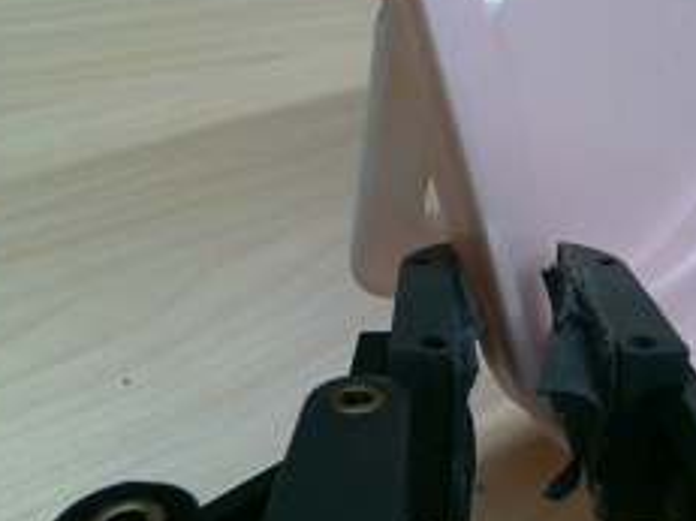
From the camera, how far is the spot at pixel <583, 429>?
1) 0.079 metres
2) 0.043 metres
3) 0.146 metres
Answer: 1)
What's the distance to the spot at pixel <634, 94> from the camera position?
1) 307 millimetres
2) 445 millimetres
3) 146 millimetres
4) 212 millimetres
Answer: 3)
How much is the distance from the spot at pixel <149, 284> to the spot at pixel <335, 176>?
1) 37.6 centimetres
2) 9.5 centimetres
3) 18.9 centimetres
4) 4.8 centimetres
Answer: 2)
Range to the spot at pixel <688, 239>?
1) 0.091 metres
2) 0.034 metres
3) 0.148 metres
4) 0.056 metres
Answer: 3)
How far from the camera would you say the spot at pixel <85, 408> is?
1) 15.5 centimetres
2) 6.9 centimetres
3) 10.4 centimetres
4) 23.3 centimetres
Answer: 4)
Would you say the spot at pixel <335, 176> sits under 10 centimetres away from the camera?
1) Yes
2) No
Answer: 2)
